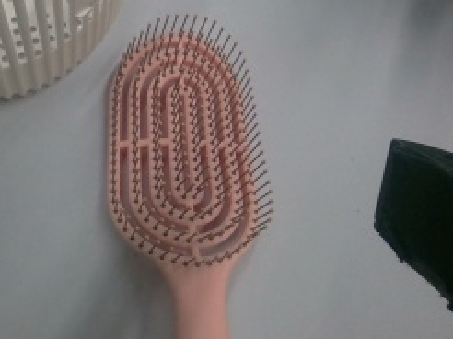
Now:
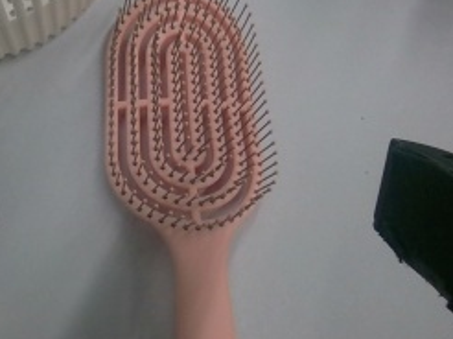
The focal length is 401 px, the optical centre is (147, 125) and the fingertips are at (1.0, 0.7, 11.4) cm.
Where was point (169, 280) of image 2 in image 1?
[169, 315]
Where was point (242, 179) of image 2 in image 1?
[239, 217]
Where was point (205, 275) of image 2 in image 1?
[204, 311]
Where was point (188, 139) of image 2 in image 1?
[188, 177]
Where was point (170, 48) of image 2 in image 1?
[170, 91]
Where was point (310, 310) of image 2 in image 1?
out of view
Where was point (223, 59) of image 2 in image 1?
[220, 102]
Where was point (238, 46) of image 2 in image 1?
[234, 90]
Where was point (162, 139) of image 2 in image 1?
[163, 177]
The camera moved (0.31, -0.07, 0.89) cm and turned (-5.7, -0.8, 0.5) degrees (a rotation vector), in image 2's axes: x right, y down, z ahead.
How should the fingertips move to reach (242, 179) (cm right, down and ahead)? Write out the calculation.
Same point in image 1: (239, 217)
Lens distortion: small
With the camera's turn undone = (239, 217) rotated by (5.7, 0.8, -0.5) degrees = (244, 175)
Parallax in y = 175 - 179 = -4 px, too small to triangulate
Estimated depth ≈ 17.3 cm
Right of the camera = (x - centre x) × depth / focal length = (242 - 147) × 17.3 / 401 = 4.1 cm
Down from the camera = (y - centre y) × depth / focal length = (179 - 125) × 17.3 / 401 = 2.3 cm
Offset = (right, down, depth) - fingertips = (4.1, 2.3, 17.3) - (1.0, 0.7, 11.4) = (3.1, 1.6, 5.9) cm
Between the fingers? no
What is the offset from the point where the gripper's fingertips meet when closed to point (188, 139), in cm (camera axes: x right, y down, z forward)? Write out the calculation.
Same point in image 1: (188, 177)
Lens distortion: small
With the camera's turn undone = (188, 177) rotated by (5.7, 0.8, -0.5) degrees = (194, 136)
Parallax in x = 194 - 188 = 6 px, too small to triangulate
Estimated depth ≈ 18.1 cm
Right of the camera = (x - centre x) × depth / focal length = (188 - 147) × 18.1 / 401 = 1.9 cm
Down from the camera = (y - centre y) × depth / focal length = (139 - 125) × 18.1 / 401 = 0.6 cm
Offset = (right, down, depth) - fingertips = (1.9, 0.6, 18.1) - (1.0, 0.7, 11.4) = (0.9, -0.1, 6.7) cm
Between the fingers? no
